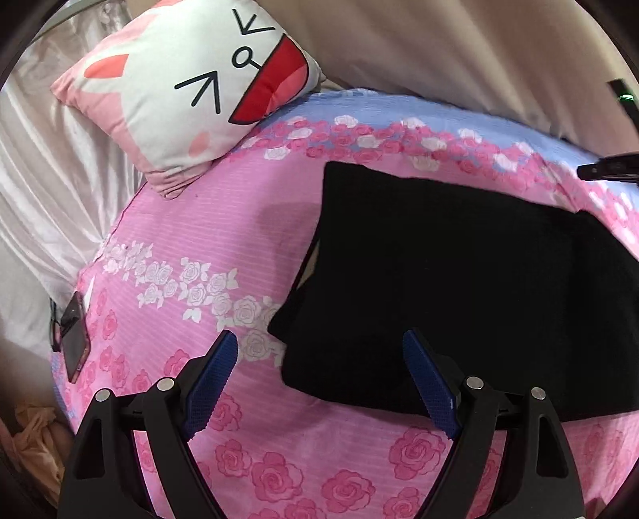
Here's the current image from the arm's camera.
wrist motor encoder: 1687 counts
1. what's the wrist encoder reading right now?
The wrist motor encoder reads 1687 counts.
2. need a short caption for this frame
Black garment on a floral bed
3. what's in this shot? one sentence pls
A folded black garment lies on a pink rose-patterned bed cover, with a cartoon-face pillow at the top left, a phone on the left and black gripper jaws at the bottom.
4. The spot at (139, 179) vs the point located at (191, 88): is the first one nearer the camera?
no
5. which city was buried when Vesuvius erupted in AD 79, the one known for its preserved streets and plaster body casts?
That was Pompeii.
